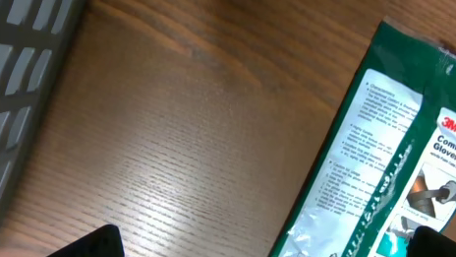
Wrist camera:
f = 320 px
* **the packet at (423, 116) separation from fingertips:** 0.21 meters.
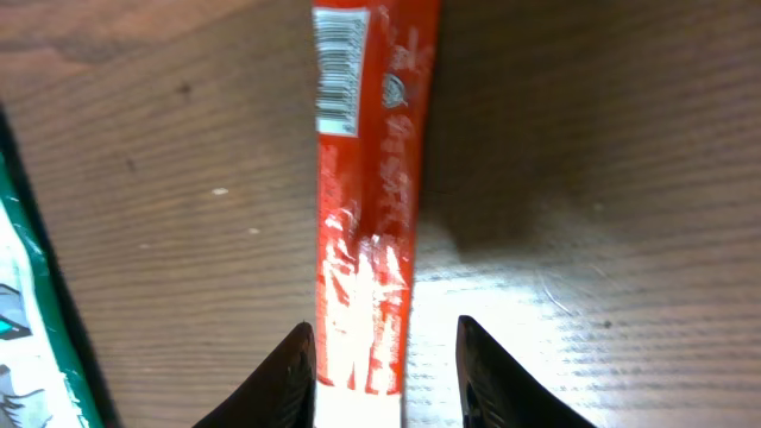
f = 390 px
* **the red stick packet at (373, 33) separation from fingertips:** 0.08 meters.
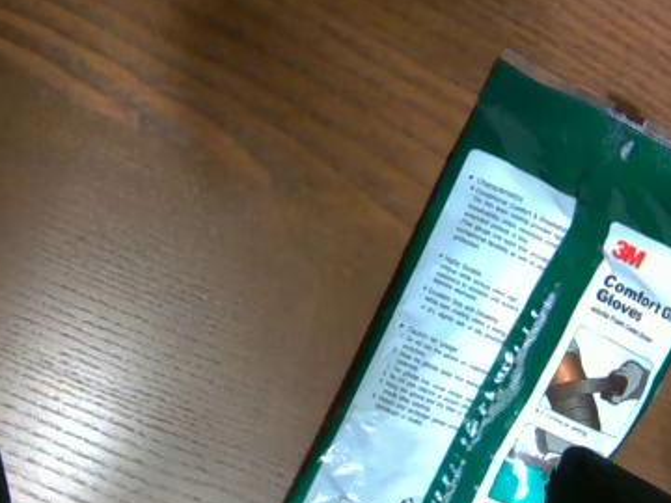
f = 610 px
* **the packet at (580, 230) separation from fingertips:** 0.21 meters.
